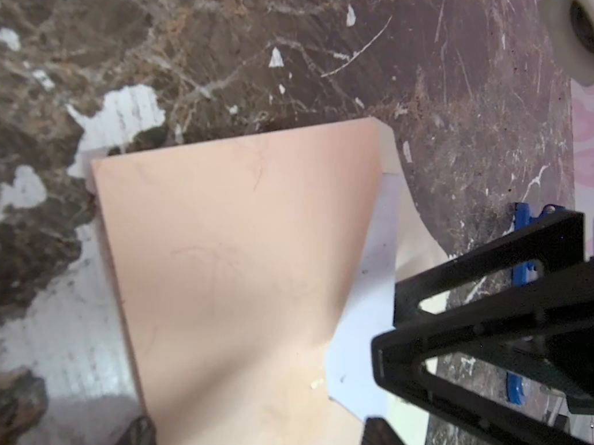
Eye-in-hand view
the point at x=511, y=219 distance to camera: 33.9 centimeters
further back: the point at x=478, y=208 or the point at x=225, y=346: the point at x=478, y=208
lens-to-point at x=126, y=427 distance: 9.1 centimeters
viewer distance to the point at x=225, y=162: 11.2 centimeters
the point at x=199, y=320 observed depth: 10.5 centimeters
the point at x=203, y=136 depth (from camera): 10.8 centimeters
